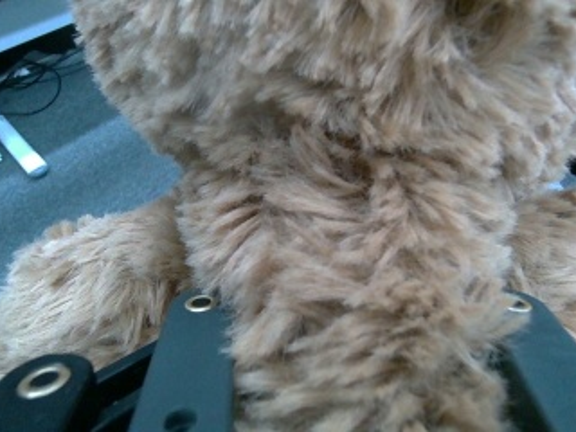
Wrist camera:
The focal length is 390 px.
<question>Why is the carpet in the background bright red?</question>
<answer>It isn't red; it's blue-grey.</answer>
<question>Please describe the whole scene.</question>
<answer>A fluffy, light brown stuffed toy fills most of the view, with dark gripper parts on either side of it at the bottom. Behind it is a blue-grey carpeted floor, with a dark cable and a pale, long object at the left.</answer>
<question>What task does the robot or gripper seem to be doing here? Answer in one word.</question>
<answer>Grasping</answer>
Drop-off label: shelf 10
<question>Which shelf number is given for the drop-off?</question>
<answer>Shelf 10</answer>
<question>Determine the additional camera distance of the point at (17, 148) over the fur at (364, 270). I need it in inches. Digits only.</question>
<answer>54.5</answer>
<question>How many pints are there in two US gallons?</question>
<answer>There are 16 pints in two US gallons.</answer>
